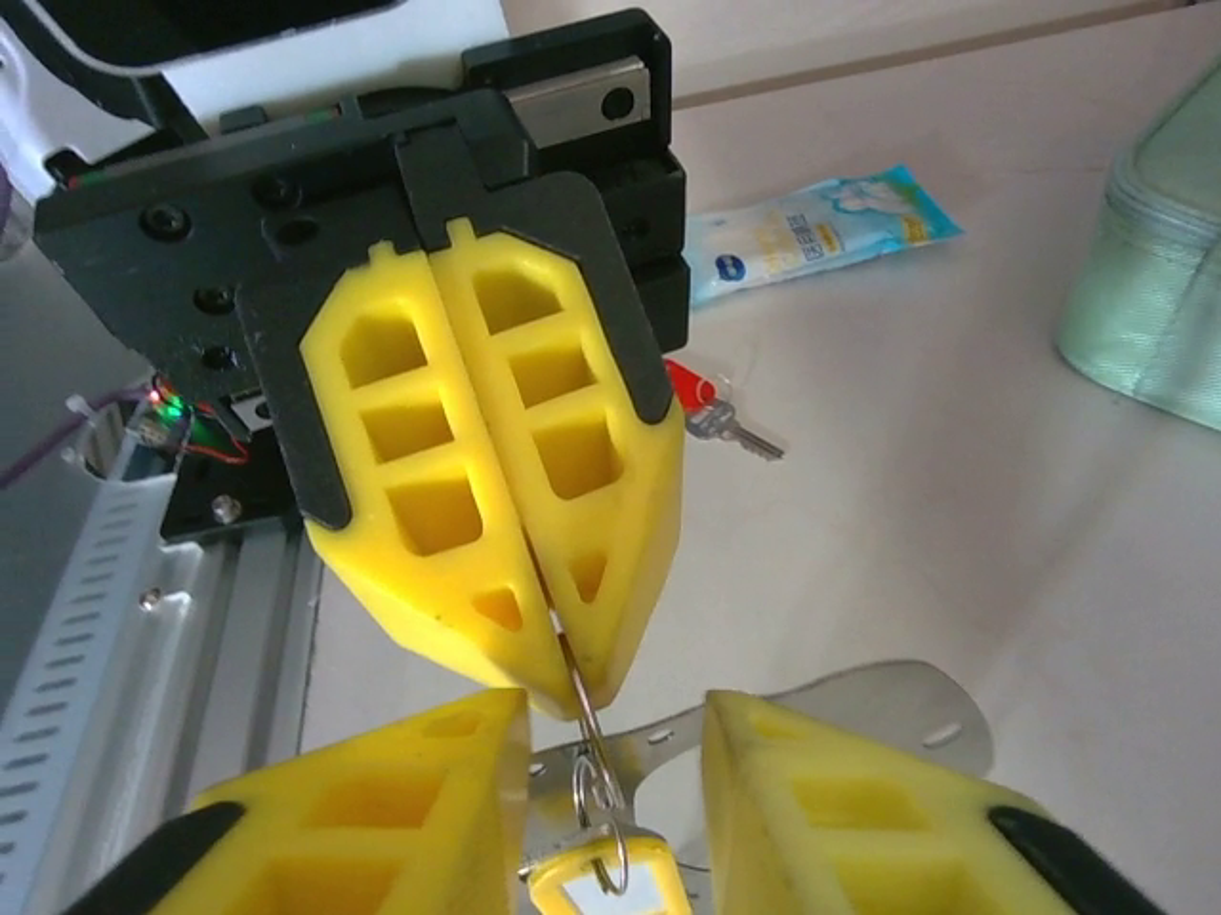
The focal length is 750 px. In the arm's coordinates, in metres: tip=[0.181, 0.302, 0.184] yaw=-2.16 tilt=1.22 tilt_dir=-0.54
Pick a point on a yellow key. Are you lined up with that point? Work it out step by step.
Yellow key: at (582, 881)
Spot straight below the gripper: (617, 725)
Gap right in the picture ≈ -0.008 m
Gap up in the picture ≈ -0.014 m
Picture right, in the arm's axes = (cos(yaw), sin(yaw)) = (cos(-2.16), sin(-2.16)) = (-0.556, -0.831)
Picture up, in the arm's axes = (-sin(yaw), cos(yaw)) = (0.831, -0.556)
Move = gap right * picture right + gap up * picture up = -0.008 * (-0.556, -0.831) + (-0.014) * (0.831, -0.556) = (-0.007, 0.014) m
New position = tip + move = (0.181, 0.302) + (-0.007, 0.014) = (0.174, 0.316) m
Length of the move = sqrt((-0.007)^2 + 0.014^2) = 0.016 m
Lined up (within 0.02 m)? 0.016 < 0.02, so yes
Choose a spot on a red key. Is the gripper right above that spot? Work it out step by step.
Red key: at (710, 408)
Spot straight below the gripper: (617, 725)
Gap right in the picture ≈ 0.026 m
Gap up in the picture ≈ 0.231 m
Picture right, in the arm's axes = (cos(yaw), sin(yaw)) = (cos(-2.16), sin(-2.16)) = (-0.556, -0.831)
Picture up, in the arm's axes = (-sin(yaw), cos(yaw)) = (0.831, -0.556)
Move = gap right * picture right + gap up * picture up = 0.026 * (-0.556, -0.831) + 0.231 * (0.831, -0.556) = (0.178, -0.150) m
New position = tip + move = (0.181, 0.302) + (0.178, -0.150) = (0.359, 0.152) m
Length of the move = sqrt(0.178^2 + (-0.150)^2) = 0.233 m
Lined up (within 0.02 m)? 0.233 >= 0.02, so no
